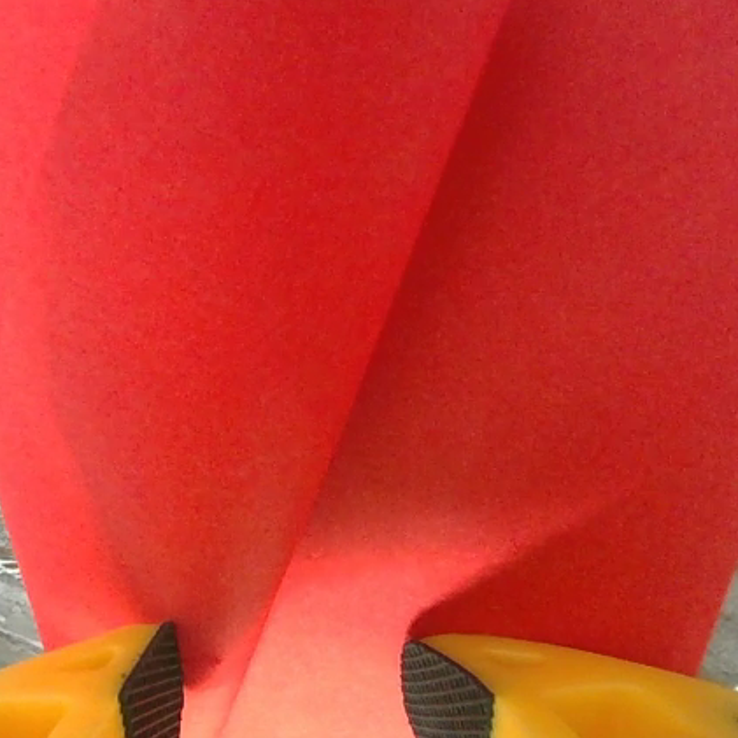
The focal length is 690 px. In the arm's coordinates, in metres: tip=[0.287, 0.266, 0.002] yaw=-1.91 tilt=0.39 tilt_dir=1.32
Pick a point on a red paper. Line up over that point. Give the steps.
Red paper: pixel (547, 468)
Going straight down, the gripper lands at: (309, 650)
Offset right in the picture ~ 0.026 m
Offset up in the picture ~ 0.038 m
Picture right, in the arm's axes = (cos(yaw), sin(yaw)) = (cos(-1.91), sin(-1.91)) = (-0.333, -0.943)
Picture up, in the arm's axes = (-sin(yaw), cos(yaw)) = (0.943, -0.333)
Move = offset right * picture right + offset up * picture up = 0.026 * (-0.333, -0.943) + 0.038 * (0.943, -0.333) = (0.027, -0.037) m
New position = tip + move = (0.287, 0.266) + (0.027, -0.037) = (0.314, 0.229) m
Distance to move = sqrt(0.027**2 + (-0.037)**2) = 0.046 m
Lined up before moving (within 0.02 m)? 0.046 >= 0.02, so no
